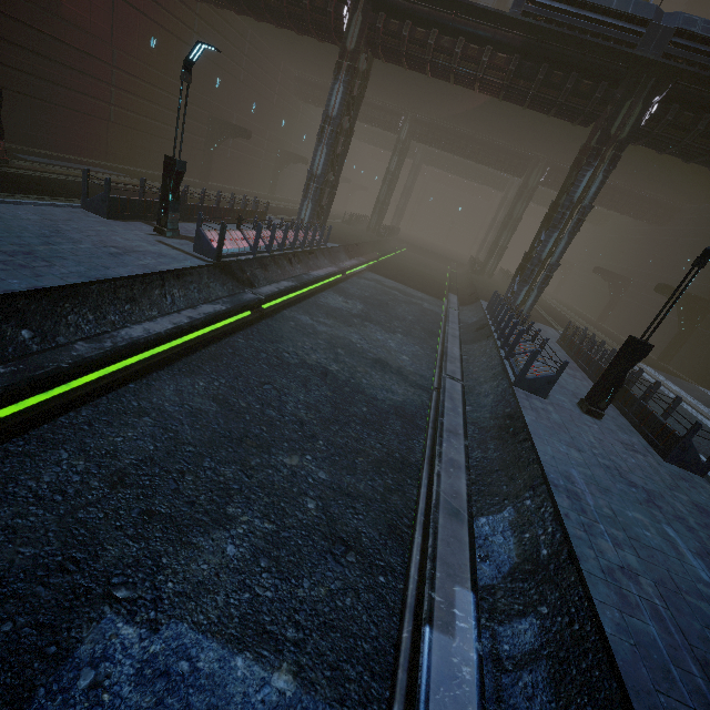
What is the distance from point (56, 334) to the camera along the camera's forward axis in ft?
22.0

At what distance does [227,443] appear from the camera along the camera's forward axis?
20.5 ft

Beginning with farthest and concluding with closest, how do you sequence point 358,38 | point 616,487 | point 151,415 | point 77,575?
point 358,38 → point 616,487 → point 151,415 → point 77,575

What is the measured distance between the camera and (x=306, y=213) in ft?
69.9

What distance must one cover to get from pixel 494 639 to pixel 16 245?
1151 cm

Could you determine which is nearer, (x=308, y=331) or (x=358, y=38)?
(x=308, y=331)

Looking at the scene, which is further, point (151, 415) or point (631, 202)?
point (631, 202)

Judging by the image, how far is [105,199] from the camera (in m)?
11.5

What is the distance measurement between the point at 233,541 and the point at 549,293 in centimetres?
5590

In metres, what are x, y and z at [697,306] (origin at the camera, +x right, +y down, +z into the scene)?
(23.23, -3.28, 24.09)

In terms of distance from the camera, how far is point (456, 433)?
7727 mm

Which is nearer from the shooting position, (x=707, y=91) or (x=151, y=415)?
(x=151, y=415)

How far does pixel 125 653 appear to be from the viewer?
341cm

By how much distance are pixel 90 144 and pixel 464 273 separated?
34.6 metres

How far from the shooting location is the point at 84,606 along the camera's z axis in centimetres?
362

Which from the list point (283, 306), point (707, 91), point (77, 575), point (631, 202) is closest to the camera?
point (77, 575)

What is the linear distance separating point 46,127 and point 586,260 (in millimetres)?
56142

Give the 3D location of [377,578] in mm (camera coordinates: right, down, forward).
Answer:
(317, 3116, 4949)

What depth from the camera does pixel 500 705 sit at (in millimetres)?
3926

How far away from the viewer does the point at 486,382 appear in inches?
470

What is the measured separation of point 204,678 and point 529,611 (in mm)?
4062

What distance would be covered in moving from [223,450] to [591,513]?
643 cm

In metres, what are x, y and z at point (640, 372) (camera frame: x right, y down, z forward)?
(10.50, 0.63, 13.05)
